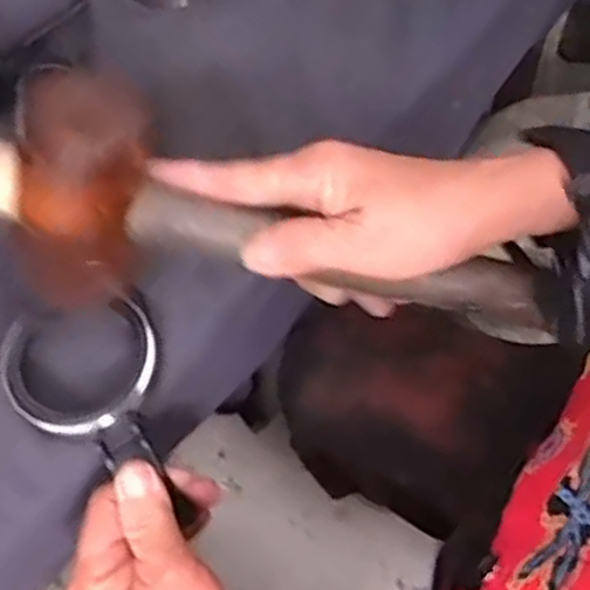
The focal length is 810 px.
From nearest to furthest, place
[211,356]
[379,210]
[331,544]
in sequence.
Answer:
[379,210] < [211,356] < [331,544]

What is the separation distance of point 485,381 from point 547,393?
0.035 m

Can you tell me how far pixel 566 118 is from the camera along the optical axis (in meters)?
0.686

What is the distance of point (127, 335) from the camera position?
1.347 feet

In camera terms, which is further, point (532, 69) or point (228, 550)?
point (228, 550)

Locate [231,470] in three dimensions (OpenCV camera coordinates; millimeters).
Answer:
(-66, 182, 866)

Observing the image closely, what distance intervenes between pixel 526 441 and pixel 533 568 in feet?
0.421

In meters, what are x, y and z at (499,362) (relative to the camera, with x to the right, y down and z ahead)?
(0.114, 0.038, 0.450)

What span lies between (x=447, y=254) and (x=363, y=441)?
0.588ft

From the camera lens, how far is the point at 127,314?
1.322 feet

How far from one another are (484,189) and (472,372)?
0.496 ft

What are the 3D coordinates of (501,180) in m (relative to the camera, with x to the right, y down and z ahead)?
(0.087, -0.048, 0.335)

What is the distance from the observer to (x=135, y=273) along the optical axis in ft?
1.344

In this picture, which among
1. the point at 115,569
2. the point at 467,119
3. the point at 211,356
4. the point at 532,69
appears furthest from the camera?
the point at 532,69

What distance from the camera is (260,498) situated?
0.853m

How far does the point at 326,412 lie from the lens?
48.7 centimetres

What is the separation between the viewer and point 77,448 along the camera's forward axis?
0.407 metres

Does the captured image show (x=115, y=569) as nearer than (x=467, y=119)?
Yes

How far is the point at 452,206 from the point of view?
1.096 feet

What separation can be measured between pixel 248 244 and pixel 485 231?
10.2 centimetres

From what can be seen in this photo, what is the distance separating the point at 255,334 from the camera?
1.480 feet

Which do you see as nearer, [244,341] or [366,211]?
[366,211]

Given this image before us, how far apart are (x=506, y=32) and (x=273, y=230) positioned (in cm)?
26.4
